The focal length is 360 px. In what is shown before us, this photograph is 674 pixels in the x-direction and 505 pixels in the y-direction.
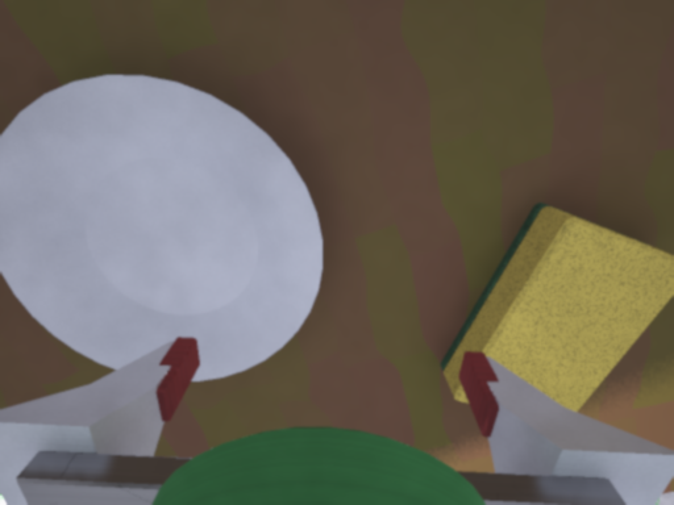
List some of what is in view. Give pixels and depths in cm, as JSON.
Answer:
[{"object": "plate", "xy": [155, 224], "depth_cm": 17.9}, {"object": "sponge", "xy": [564, 305], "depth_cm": 17.5}]

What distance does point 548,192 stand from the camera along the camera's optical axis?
0.183 m

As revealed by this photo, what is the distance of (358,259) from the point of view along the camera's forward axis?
0.194 metres

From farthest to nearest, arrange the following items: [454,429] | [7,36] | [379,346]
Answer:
[454,429], [379,346], [7,36]

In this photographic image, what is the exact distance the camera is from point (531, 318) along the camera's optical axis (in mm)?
178

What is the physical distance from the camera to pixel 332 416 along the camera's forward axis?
0.238 m

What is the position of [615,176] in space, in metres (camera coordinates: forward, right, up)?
(0.181, 0.141, 0.038)

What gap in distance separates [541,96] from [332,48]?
9.9 centimetres

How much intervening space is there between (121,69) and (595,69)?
21.1 centimetres

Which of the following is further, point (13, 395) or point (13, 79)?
point (13, 395)

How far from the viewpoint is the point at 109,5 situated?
0.146 metres

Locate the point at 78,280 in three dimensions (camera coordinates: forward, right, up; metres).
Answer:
(0.184, -0.133, -0.015)

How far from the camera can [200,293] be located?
0.195 meters

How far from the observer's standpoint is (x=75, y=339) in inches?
7.34

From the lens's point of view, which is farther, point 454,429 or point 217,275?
point 454,429

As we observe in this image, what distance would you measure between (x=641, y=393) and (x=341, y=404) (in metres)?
0.202

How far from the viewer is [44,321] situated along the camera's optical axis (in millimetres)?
181
